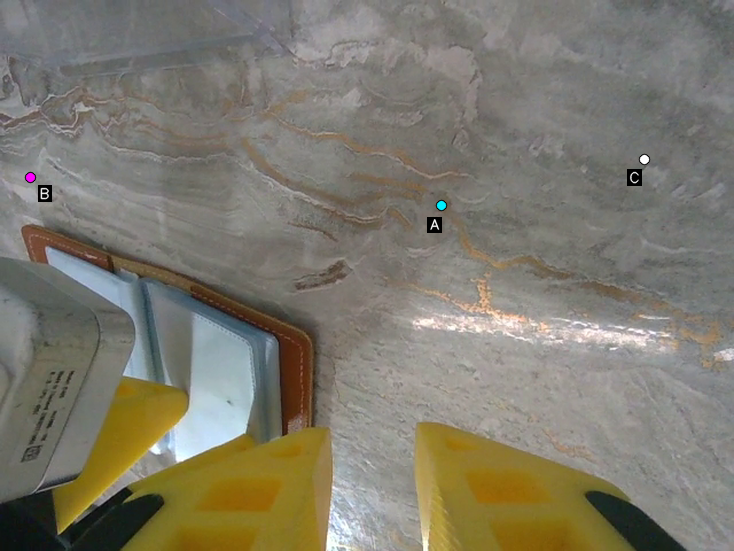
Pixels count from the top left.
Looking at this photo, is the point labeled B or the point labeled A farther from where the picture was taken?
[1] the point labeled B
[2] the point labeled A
[1]
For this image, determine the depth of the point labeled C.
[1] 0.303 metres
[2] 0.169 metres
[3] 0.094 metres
[3]
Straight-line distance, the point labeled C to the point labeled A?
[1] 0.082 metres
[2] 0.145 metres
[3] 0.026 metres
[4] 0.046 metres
[4]
